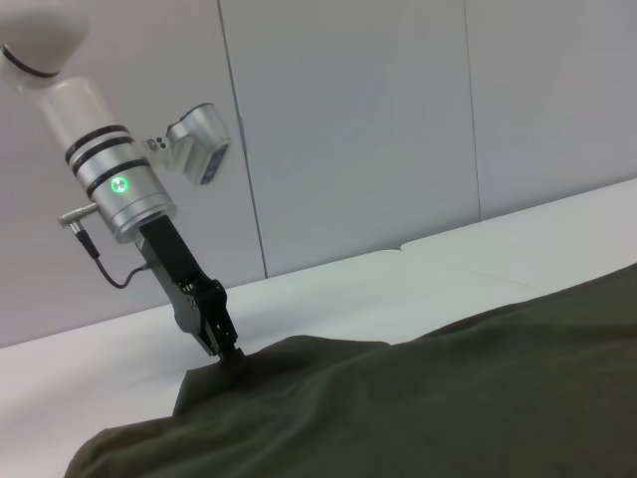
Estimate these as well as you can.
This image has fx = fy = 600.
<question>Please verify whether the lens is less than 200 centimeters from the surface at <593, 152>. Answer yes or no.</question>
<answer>Yes.</answer>
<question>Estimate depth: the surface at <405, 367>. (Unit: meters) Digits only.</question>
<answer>0.513</answer>
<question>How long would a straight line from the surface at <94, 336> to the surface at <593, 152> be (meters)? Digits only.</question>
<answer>0.930</answer>
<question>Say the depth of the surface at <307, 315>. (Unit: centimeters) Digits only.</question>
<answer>72.4</answer>
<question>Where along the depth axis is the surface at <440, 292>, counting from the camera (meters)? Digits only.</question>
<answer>0.735</answer>
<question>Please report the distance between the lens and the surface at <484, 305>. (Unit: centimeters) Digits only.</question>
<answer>66.5</answer>
